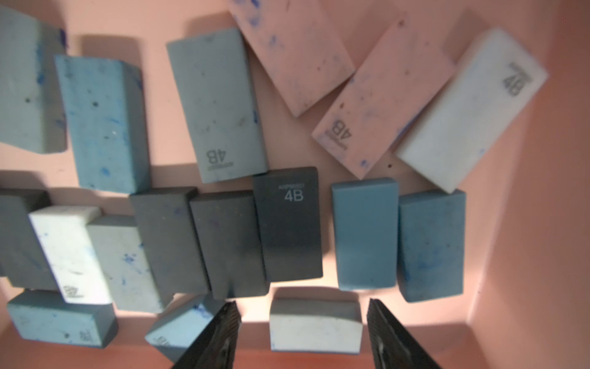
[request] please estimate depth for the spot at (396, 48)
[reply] 0.066 m.
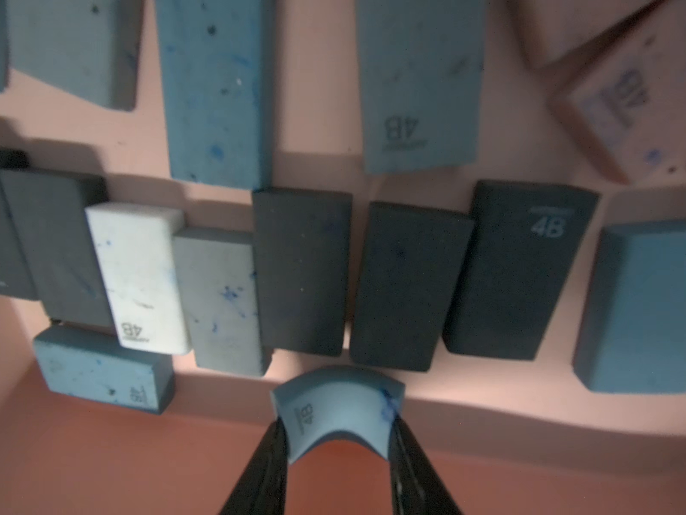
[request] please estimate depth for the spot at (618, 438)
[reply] 0.105 m.
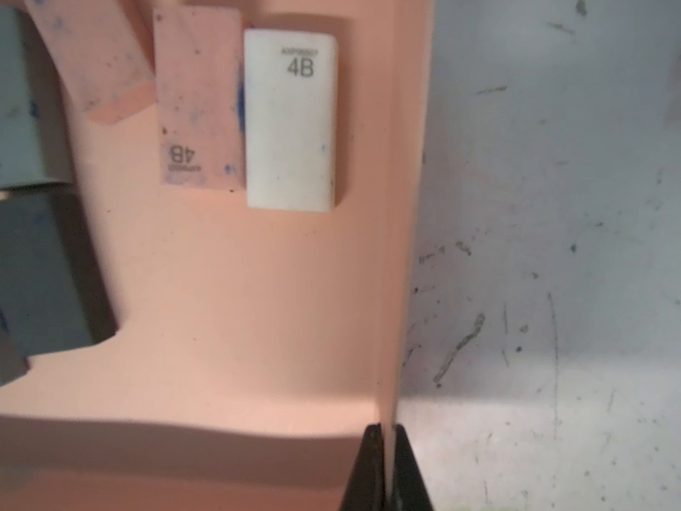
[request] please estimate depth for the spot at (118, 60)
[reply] 0.095 m.
